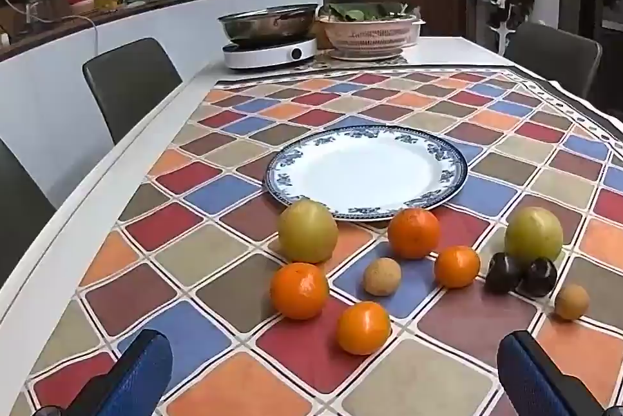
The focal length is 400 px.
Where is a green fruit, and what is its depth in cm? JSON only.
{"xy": [308, 232], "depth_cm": 29.6}
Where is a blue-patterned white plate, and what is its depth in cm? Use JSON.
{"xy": [376, 171], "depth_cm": 43.1}
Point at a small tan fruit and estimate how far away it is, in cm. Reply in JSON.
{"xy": [383, 273], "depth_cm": 27.1}
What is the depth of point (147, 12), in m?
1.60
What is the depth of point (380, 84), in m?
0.73
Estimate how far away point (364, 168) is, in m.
0.44
